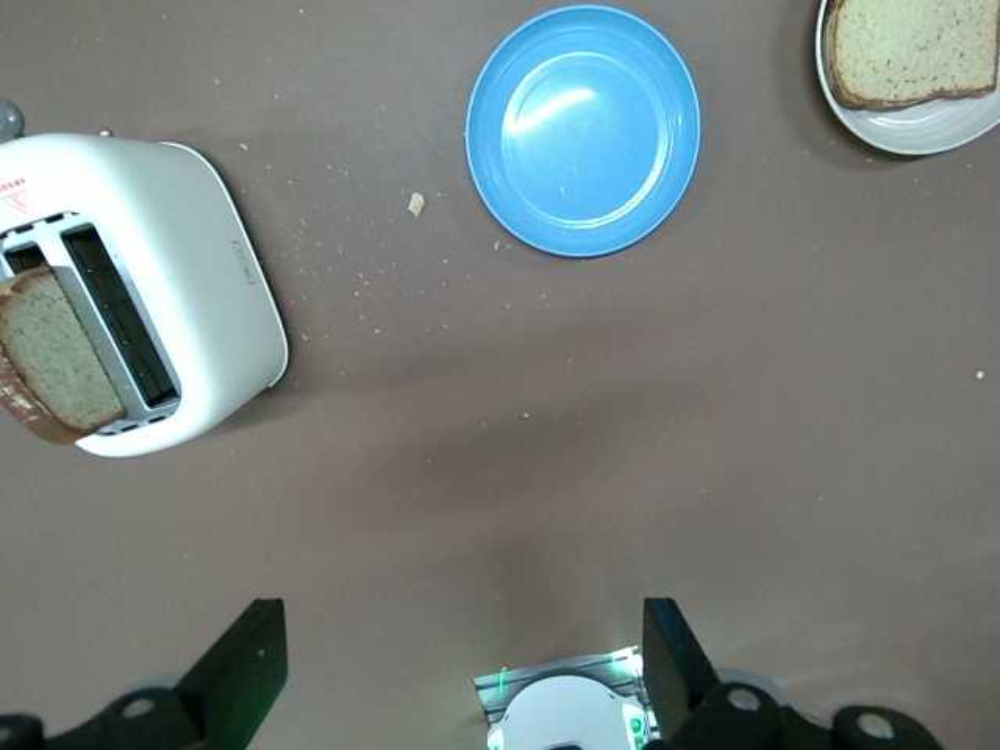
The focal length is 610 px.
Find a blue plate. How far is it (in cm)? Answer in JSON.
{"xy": [585, 117], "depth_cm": 52.1}
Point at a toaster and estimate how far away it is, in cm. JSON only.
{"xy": [133, 219], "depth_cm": 39.7}
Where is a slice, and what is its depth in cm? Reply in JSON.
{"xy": [57, 389], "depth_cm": 37.5}
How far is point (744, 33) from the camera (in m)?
0.512
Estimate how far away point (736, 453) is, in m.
0.624
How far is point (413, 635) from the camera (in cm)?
68.9
